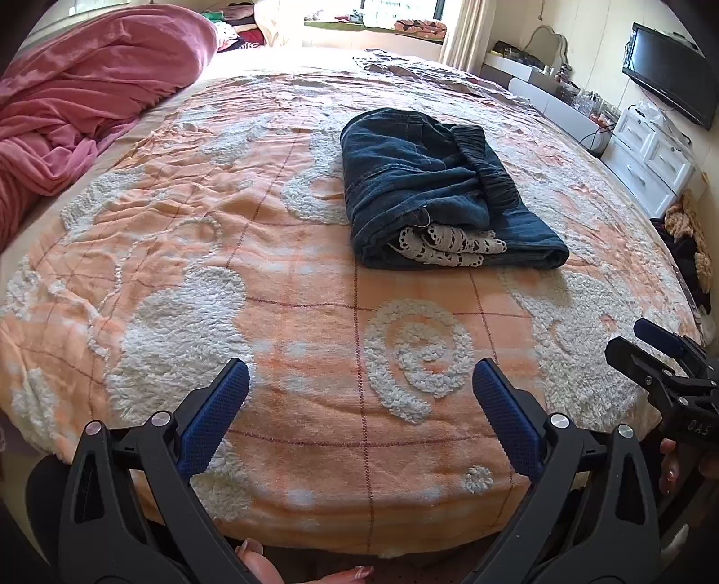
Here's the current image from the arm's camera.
As seen in the photo, which lies farther from the camera: the spot at 338,320 or the spot at 518,103?
spot at 518,103
how far apart the spot at 338,320 and the spot at 152,381
Answer in centimetres. Just the number.
10.8
how far is the spot at 443,515 from the spot at 417,441 in real life
Answer in centimetres. Just the number.
4.6
For the log: distance between the spot at 222,194 and the spot at 518,103 (centimetres)? Just the number.
111.6
